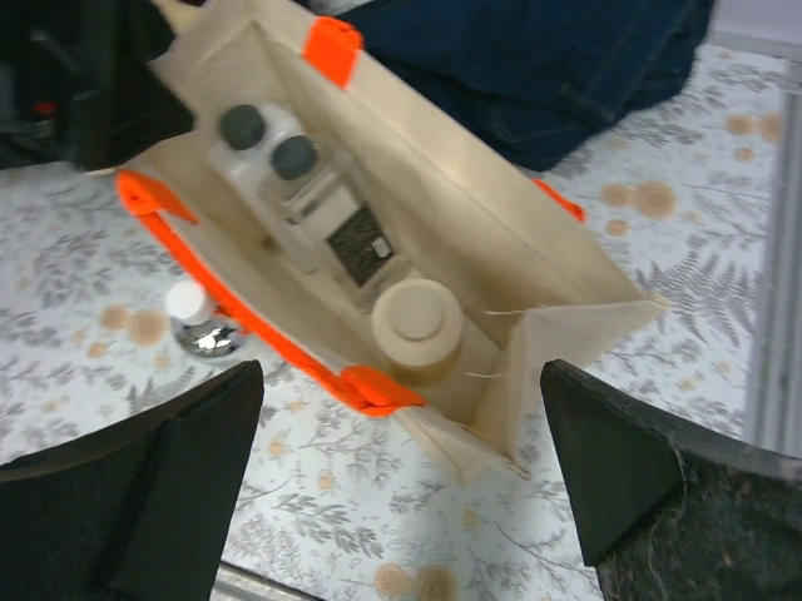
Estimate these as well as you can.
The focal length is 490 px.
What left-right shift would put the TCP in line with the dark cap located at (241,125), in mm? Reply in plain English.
With respect to the gripper tips, the lateral displacement of the dark cap located at (241,125) is 125 mm left.
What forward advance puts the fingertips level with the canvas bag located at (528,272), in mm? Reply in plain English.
Only counting the approach direction, the canvas bag located at (528,272) is forward of the fingertip plane by 130 mm.
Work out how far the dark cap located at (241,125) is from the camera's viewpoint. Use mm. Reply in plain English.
Along the camera's viewing axis, the dark cap located at (241,125) is 371 mm out.
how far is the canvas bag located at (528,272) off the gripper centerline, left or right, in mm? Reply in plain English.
The TCP must translate sideways to align with the canvas bag located at (528,272), by 76 mm right.
